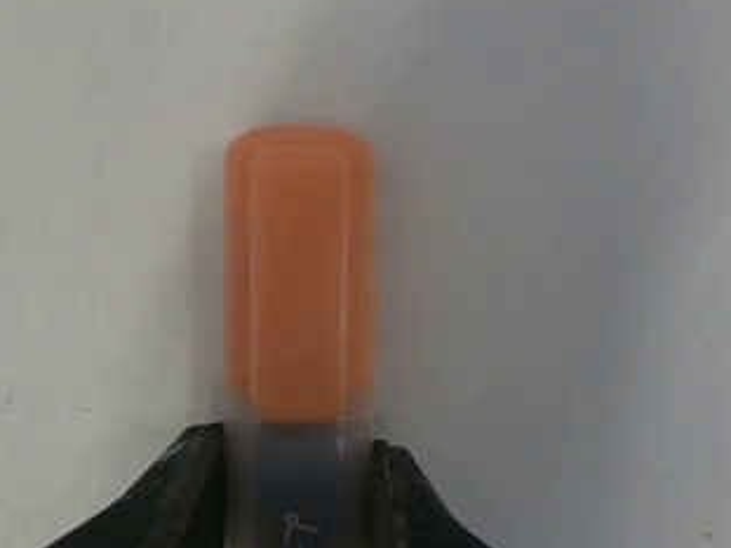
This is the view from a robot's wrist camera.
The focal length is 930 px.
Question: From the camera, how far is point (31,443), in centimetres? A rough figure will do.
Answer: About 15 centimetres.

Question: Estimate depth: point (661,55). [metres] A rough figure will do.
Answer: 0.15 metres, roughly.

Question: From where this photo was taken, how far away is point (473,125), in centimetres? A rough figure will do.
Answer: Somewhere near 15 centimetres.

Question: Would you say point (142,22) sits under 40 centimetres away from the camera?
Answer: Yes

